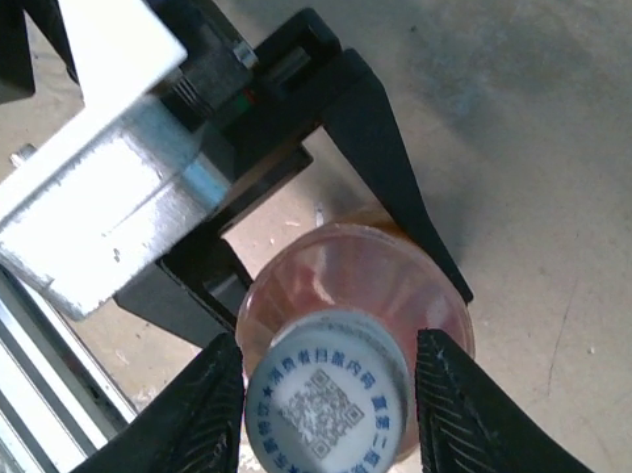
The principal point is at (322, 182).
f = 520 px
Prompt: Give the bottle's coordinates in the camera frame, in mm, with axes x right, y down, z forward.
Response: (7, 28, 128)

